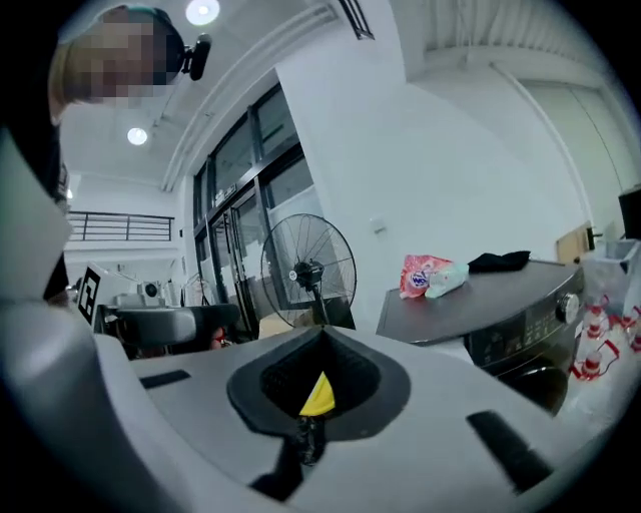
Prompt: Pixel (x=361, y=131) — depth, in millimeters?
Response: I'd estimate 1060 millimeters.

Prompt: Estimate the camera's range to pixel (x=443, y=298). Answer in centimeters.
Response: Maybe 39.6 centimeters.

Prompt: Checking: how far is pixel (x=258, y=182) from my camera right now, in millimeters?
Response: Around 2072 millimeters.

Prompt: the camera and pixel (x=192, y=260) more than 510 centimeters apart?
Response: no

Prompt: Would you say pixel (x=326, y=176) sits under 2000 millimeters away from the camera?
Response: yes

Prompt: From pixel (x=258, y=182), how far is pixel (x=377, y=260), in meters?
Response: It comes to 2.030 meters.

